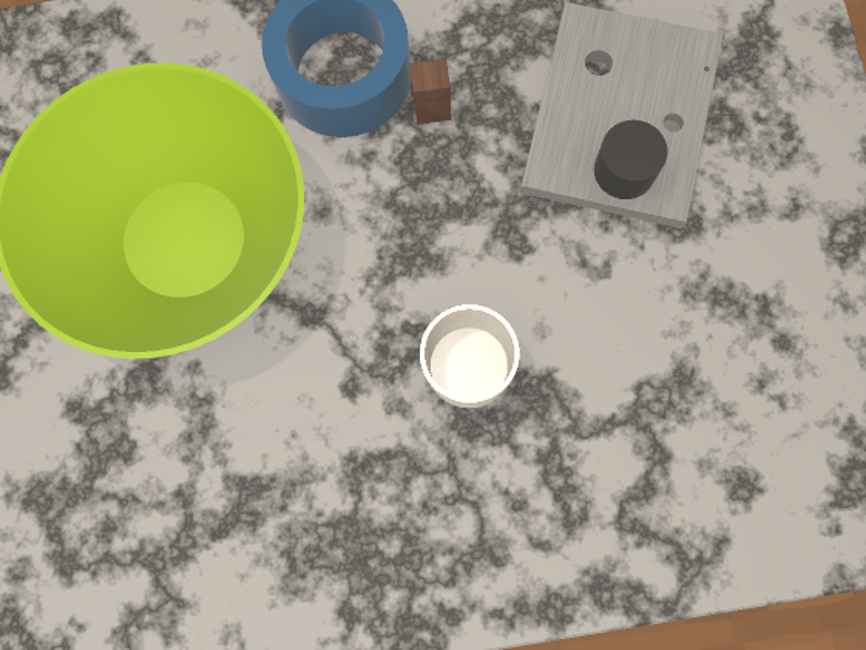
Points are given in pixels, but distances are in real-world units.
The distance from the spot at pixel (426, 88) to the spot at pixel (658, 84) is 18.9 centimeters.
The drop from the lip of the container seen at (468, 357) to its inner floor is 5.1 centimeters.
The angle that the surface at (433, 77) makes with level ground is 0°.
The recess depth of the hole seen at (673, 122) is 1.2 centimeters.
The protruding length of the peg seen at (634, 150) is 3.6 centimeters.
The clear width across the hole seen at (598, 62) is 2.3 centimeters.
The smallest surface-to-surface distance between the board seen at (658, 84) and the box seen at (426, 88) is 6.8 centimeters.
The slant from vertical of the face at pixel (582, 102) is 90°.
